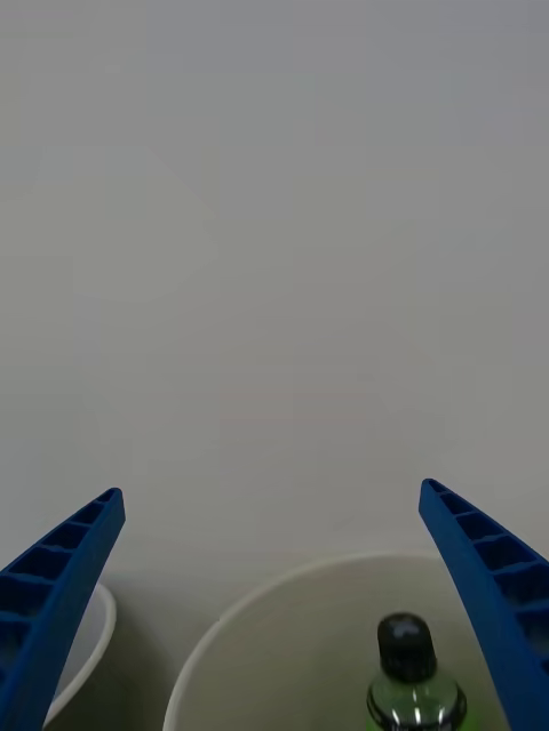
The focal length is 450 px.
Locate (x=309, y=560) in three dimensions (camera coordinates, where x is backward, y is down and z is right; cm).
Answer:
(-31.4, 13.7, 2.6)

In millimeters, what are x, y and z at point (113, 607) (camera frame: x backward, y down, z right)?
(-304, 165, -109)

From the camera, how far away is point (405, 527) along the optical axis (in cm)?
29.9

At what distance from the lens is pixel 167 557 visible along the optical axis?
33.1 cm

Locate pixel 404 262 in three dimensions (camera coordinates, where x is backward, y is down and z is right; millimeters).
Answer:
(-278, -65, 82)

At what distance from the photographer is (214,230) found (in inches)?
11.62

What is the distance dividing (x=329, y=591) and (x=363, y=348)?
0.159 metres

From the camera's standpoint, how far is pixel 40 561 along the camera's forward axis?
0.392ft

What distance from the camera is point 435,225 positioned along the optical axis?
27.4 centimetres

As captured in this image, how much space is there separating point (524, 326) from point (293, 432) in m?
0.158

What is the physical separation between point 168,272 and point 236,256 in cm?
4.8

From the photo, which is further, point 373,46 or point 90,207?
point 90,207

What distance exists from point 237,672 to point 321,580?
0.241 ft

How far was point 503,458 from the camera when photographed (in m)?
0.283

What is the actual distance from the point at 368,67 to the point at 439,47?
0.138 feet

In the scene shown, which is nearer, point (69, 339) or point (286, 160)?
point (286, 160)

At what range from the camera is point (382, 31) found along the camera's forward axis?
267mm

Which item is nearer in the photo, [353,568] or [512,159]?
[512,159]

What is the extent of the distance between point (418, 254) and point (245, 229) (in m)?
0.111

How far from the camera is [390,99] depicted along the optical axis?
0.887 ft

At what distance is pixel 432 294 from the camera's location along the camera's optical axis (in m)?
0.277
